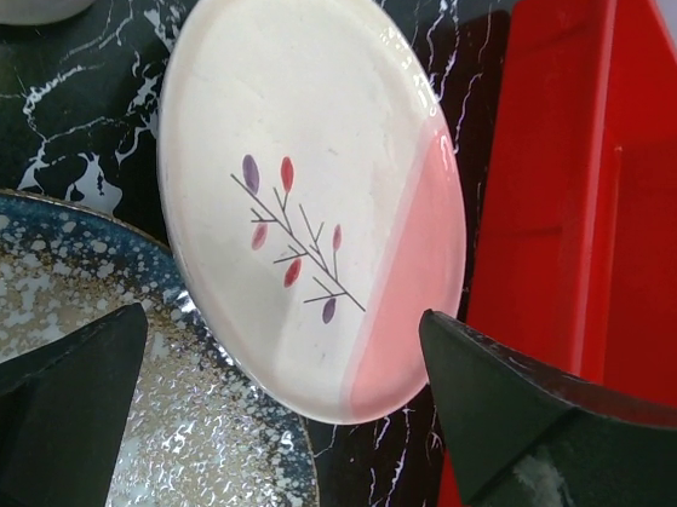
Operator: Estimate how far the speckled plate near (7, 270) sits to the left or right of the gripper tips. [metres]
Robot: left 0.084 m
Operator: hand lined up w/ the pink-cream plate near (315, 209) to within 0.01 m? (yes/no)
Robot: no
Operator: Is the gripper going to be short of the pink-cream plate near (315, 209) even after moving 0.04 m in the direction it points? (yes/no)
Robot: yes
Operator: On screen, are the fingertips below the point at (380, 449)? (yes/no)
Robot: no
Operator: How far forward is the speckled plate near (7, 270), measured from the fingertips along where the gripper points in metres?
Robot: 0.007 m
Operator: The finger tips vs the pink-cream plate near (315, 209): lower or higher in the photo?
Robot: lower
